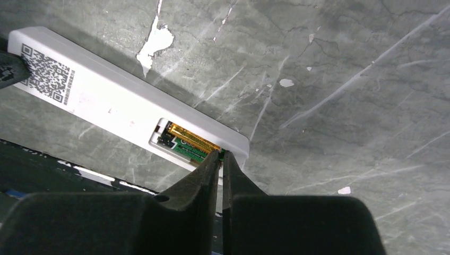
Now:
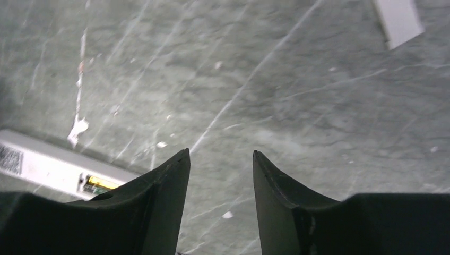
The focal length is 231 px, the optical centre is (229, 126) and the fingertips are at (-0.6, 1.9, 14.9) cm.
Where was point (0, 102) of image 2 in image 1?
out of view
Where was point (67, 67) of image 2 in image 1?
out of view
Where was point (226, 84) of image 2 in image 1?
out of view
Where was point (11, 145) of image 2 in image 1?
[55, 56]
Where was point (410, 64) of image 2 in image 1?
out of view
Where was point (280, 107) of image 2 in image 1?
out of view
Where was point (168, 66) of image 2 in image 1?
out of view
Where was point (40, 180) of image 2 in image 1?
[92, 120]
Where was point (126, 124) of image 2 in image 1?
[236, 43]
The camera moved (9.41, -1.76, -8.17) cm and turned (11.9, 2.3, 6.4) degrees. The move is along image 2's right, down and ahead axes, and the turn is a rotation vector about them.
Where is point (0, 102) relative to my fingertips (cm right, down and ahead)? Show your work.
Same point in image 1: out of view, so can't triangulate
Estimated depth ≈ 21.5 cm
Right of the camera ≈ -21.6 cm
Down from the camera ≈ -2.3 cm
Offset = (right, down, depth) - fingertips = (-21.6, -2.3, 21.5) - (-0.6, 1.9, 14.9) = (-21.0, -4.2, 6.6) cm
Would closing now pinch that exact spot? no
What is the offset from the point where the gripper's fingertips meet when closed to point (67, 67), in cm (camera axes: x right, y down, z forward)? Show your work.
Same point in image 1: out of view, so can't triangulate
Estimated depth ≈ 20.3 cm
Right of the camera ≈ -14.4 cm
Down from the camera ≈ -5.3 cm
Offset = (right, down, depth) - fingertips = (-14.4, -5.3, 20.3) - (-0.6, 1.9, 14.9) = (-13.8, -7.2, 5.4) cm
Would closing now pinch that exact spot? no
